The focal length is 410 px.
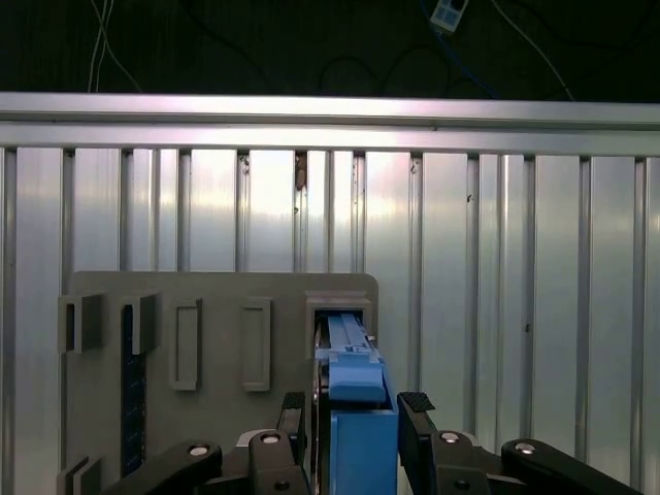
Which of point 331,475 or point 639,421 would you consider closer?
point 331,475

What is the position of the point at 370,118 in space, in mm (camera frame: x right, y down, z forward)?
(30, -93, 282)

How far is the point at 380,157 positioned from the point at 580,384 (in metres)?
0.215

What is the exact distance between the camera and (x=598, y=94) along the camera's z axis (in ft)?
3.715

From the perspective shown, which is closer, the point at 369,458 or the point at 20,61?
the point at 369,458

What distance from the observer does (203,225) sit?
0.282 meters

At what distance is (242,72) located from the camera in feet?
3.670

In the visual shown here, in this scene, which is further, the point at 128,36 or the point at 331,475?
the point at 128,36

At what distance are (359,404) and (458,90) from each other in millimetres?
1167

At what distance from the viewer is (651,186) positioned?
0.943ft

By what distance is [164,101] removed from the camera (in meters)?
0.280

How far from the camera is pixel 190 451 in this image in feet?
0.340

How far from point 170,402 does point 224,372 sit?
0.136ft

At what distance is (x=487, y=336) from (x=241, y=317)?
0.558ft

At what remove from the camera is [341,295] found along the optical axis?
26.1 centimetres

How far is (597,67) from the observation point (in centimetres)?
113.2

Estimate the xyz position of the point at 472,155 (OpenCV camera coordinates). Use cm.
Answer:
(10.2, -6.8, 28.7)

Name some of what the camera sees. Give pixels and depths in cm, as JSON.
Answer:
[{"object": "disk", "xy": [356, 376], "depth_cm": 12.3}, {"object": "ribbed aluminium table", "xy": [516, 258], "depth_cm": 28.7}]
